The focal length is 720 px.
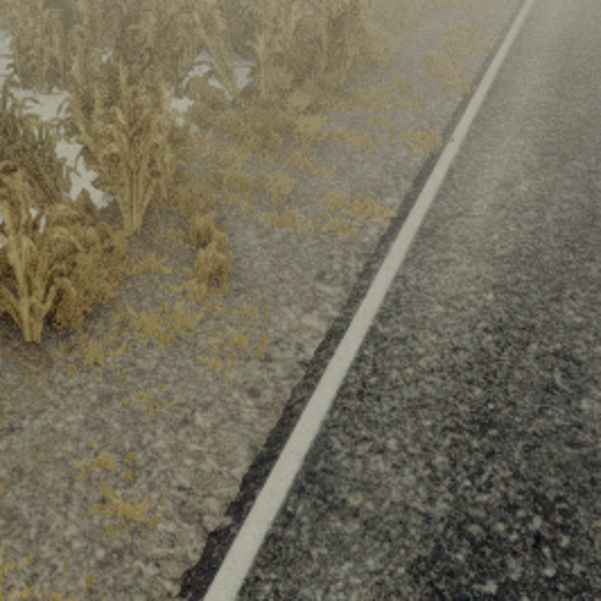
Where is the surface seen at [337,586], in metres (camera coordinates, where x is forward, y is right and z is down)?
(5.14, 0.17, 1.75)

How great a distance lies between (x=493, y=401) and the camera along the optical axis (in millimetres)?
6752

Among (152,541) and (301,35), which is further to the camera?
(301,35)

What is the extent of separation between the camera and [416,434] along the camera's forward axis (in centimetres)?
630

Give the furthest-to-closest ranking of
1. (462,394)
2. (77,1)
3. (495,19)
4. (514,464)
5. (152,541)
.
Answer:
1. (495,19)
2. (77,1)
3. (462,394)
4. (514,464)
5. (152,541)

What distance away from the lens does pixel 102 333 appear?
682cm

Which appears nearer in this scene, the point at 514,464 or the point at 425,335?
the point at 514,464

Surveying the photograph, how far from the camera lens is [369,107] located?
489 inches

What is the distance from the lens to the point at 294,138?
11.0 meters

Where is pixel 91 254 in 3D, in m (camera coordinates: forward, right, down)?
(6.97, -2.08, -0.46)

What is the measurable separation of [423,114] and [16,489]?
943 centimetres

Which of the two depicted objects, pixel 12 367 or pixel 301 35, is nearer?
pixel 12 367

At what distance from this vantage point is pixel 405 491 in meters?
5.83

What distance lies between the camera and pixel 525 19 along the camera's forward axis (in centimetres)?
1799

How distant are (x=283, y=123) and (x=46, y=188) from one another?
4.05 meters

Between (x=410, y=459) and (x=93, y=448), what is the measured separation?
2.43 metres

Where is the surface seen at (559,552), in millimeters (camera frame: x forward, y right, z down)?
(5651, 1635, 1593)

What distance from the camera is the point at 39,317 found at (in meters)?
6.39

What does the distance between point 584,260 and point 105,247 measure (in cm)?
530

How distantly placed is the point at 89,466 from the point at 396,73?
10720 mm

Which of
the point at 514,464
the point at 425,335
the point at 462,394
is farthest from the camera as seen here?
the point at 425,335

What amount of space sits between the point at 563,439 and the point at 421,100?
313 inches

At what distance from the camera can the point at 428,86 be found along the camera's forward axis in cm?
1363
